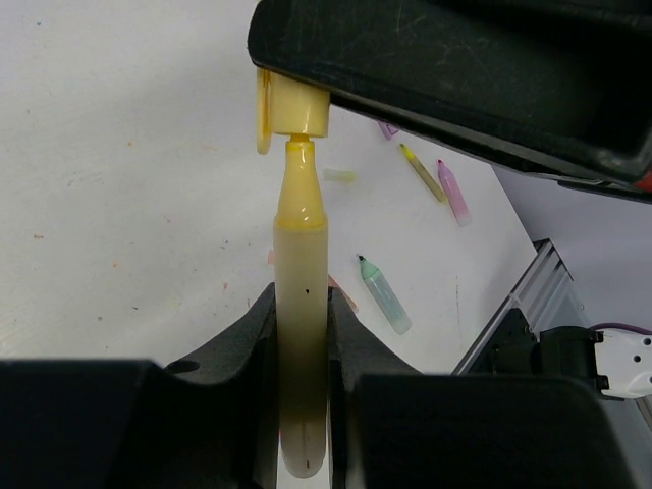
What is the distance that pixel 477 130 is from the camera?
3.08 inches

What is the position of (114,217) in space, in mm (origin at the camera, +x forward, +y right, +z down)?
(328, -174, -25)

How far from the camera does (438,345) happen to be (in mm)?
502

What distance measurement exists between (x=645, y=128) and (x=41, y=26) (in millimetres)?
425

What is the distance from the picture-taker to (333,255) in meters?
0.443

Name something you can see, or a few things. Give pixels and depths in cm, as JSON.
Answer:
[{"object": "yellow pen", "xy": [303, 295], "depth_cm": 10.4}]

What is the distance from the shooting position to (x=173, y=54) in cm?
39.1

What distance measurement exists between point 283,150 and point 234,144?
2.23 inches

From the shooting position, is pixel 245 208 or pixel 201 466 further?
pixel 245 208

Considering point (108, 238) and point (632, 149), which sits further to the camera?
point (108, 238)

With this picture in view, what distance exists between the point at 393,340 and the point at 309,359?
1.304 ft

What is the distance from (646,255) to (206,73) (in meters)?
0.692

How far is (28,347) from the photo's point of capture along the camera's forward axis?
0.277m

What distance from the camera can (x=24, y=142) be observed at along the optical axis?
30.4cm

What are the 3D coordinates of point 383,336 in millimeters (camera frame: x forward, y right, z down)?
(455, 67, 102)

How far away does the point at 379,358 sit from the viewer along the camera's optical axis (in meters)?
0.084

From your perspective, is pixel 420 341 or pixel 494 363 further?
pixel 494 363

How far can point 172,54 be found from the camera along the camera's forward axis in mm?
391
